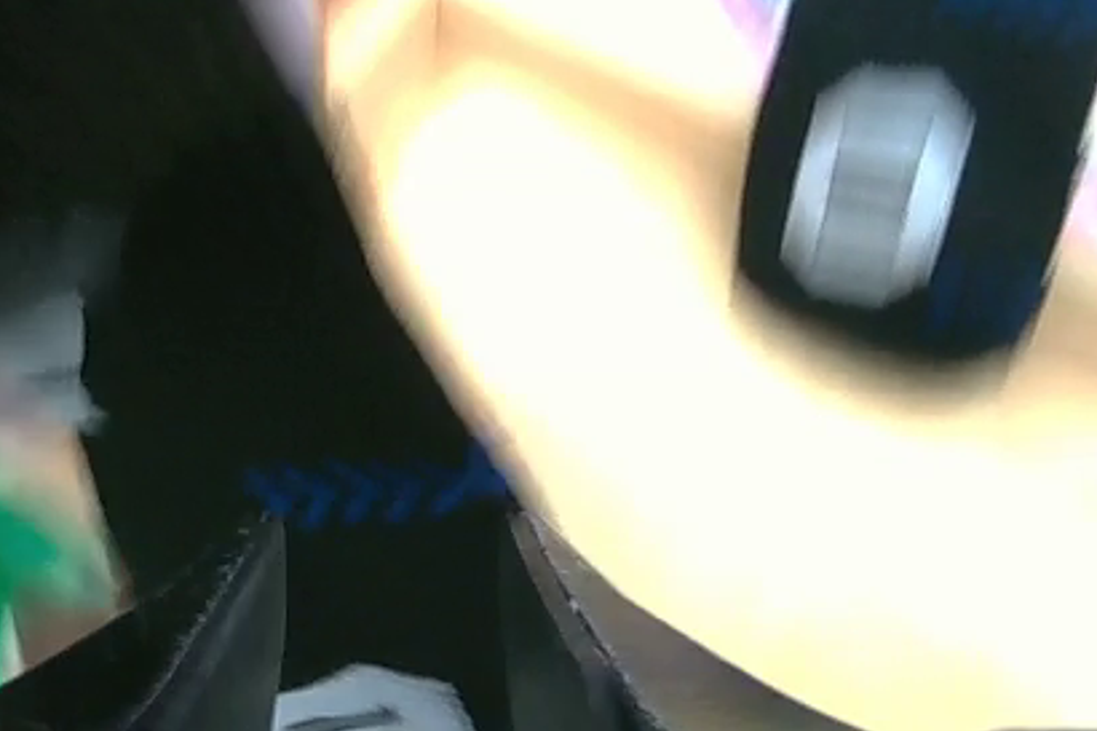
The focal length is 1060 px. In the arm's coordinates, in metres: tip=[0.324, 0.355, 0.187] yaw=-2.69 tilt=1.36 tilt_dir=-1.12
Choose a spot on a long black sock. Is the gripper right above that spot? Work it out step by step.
Long black sock: at (961, 17)
Where the gripper would land: (393, 600)
Gap right in the image: about 0.148 m
Gap up in the image: about 0.163 m
Image right, in the arm's axes = (cos(yaw), sin(yaw)) = (cos(-2.69), sin(-2.69)) = (-0.900, -0.436)
Image up, in the arm's axes = (-sin(yaw), cos(yaw)) = (0.436, -0.900)
Move = gap right * image right + gap up * image up = 0.148 * (-0.900, -0.436) + 0.163 * (0.436, -0.900) = (-0.062, -0.211) m
Target = tip + move = (0.324, 0.355) + (-0.062, -0.211) = (0.262, 0.144) m
Distance to move = sqrt((-0.062)^2 + (-0.211)^2) = 0.220 m
Lined up (within 0.02 m)? 0.220 >= 0.02, so no
